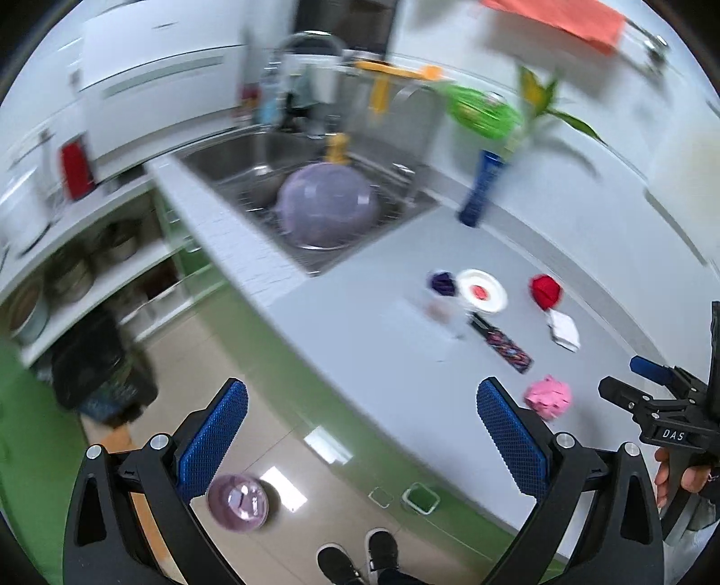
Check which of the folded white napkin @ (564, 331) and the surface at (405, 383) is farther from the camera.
the folded white napkin @ (564, 331)

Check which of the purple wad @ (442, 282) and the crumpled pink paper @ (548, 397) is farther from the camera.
the purple wad

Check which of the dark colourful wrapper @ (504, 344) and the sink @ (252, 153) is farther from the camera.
the sink

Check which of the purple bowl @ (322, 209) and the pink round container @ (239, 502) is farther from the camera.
the pink round container

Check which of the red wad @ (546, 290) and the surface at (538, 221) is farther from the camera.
the surface at (538, 221)

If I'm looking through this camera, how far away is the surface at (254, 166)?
88.9 cm

